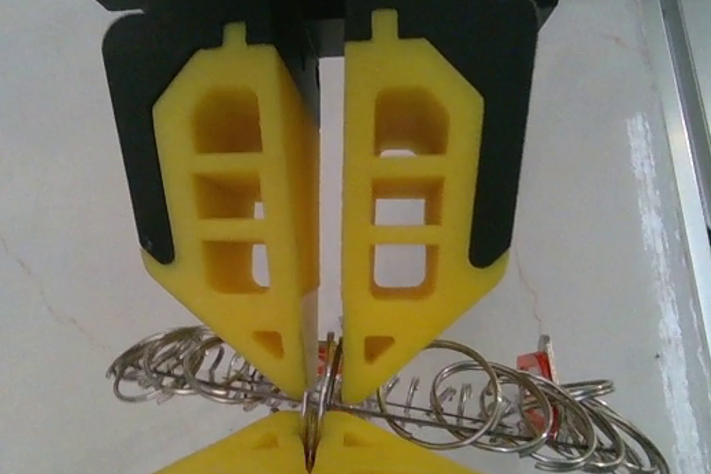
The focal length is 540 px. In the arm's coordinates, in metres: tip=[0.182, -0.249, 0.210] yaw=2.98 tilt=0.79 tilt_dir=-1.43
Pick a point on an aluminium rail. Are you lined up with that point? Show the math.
Aluminium rail: at (688, 119)
Going straight down, the gripper lands at: (426, 418)
Gap right in the image ~ 0.143 m
Gap up in the image ~ 0.144 m
Image right, in the arm's axes = (cos(yaw), sin(yaw)) = (cos(2.98), sin(2.98)) = (-0.987, 0.161)
Image up, in the arm's axes = (-sin(yaw), cos(yaw)) = (-0.161, -0.987)
Move = gap right * image right + gap up * image up = 0.143 * (-0.987, 0.161) + 0.144 * (-0.161, -0.987) = (-0.164, -0.119) m
Target = tip + move = (0.182, -0.249) + (-0.164, -0.119) = (0.018, -0.368) m
Length of the move = sqrt((-0.164)**2 + (-0.119)**2) = 0.203 m
Lined up (within 0.02 m)? 0.203 >= 0.02, so no
